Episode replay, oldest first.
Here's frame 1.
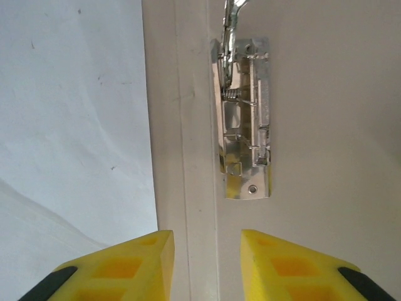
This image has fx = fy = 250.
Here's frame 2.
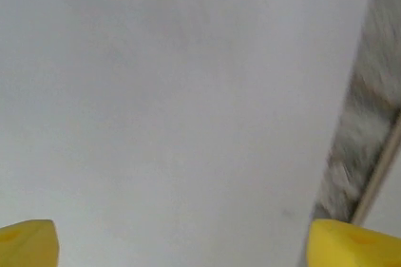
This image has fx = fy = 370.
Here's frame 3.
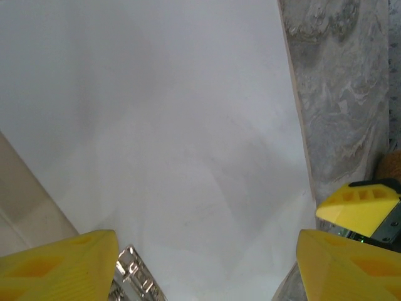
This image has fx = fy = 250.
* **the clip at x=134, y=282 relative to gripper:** Left 42 millimeters, then down 61 millimeters, then forward 27 millimeters
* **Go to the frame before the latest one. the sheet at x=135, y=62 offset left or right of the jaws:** Left 17 millimeters
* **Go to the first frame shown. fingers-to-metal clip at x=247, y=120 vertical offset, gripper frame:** Up 21 millimeters
